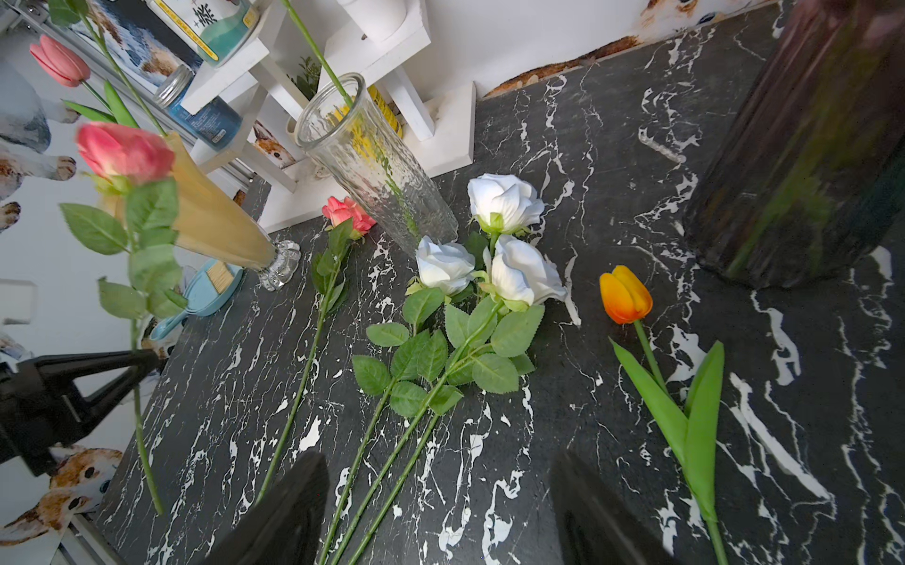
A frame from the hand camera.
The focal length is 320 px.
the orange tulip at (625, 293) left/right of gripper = Right
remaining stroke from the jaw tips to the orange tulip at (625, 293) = 0.165 m
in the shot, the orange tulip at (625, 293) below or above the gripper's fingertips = Above
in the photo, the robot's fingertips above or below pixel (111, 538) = Above
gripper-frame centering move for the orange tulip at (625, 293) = Right 0.149 m, then down 0.031 m
